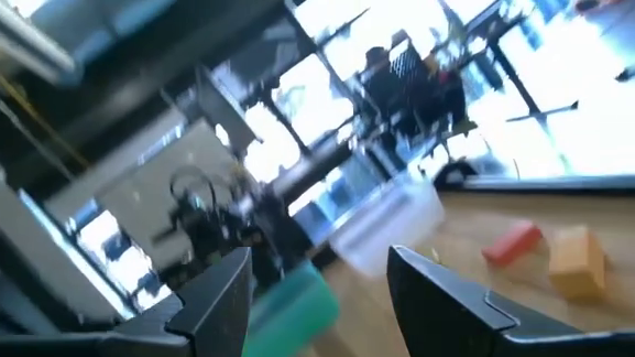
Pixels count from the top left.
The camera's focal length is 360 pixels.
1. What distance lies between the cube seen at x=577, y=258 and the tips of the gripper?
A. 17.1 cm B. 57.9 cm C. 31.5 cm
C
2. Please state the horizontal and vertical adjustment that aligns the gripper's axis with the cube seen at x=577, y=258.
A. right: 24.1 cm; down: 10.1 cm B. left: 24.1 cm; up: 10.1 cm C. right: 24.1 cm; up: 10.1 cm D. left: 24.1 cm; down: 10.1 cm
A
